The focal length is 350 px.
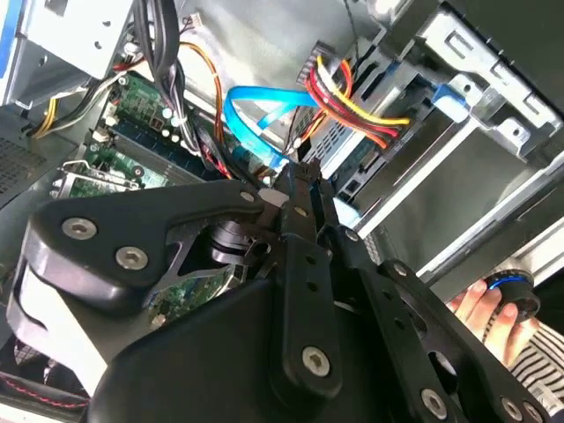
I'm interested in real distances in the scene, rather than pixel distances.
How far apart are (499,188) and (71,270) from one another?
22.3cm

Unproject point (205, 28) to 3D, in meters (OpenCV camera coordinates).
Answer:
(-0.061, -0.149, 0.286)

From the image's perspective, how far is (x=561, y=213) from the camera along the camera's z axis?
0.172m

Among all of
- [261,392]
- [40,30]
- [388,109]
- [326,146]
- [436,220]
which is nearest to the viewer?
[261,392]

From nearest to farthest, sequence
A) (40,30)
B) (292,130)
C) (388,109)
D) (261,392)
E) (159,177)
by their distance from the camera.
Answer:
(261,392) → (40,30) → (388,109) → (292,130) → (159,177)

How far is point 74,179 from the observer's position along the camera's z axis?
319 millimetres

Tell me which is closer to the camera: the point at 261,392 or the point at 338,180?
the point at 261,392

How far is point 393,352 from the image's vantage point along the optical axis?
0.074 metres

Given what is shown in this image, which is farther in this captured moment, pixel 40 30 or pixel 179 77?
pixel 179 77

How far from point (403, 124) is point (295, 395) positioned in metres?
0.141

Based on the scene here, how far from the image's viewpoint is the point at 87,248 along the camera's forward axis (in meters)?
0.067

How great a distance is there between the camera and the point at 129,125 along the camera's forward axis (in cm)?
30.2

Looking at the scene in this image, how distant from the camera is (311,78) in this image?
0.176m

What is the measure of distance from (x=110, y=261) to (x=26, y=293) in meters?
0.021

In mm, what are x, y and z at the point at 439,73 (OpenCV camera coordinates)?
(73, -63, 160)

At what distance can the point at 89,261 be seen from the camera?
65 millimetres

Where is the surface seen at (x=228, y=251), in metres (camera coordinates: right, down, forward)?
(-0.016, 0.013, 0.108)

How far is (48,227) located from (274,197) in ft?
0.241

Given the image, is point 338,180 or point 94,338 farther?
point 338,180

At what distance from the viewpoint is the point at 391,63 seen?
0.198 metres

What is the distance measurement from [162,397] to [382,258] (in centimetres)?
23.9

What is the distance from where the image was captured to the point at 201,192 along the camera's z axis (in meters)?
0.101

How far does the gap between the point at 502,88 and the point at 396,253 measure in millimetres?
148
